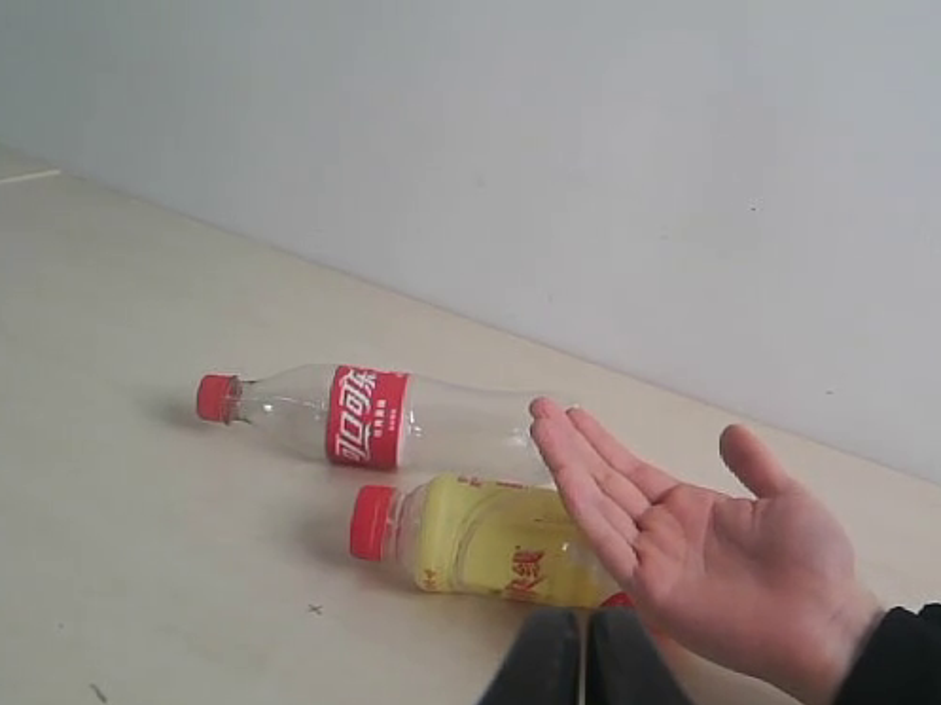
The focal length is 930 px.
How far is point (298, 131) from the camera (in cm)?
85.9
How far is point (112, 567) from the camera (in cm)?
49.9
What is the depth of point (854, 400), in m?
0.721
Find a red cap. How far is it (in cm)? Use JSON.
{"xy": [368, 525], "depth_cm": 49.9}
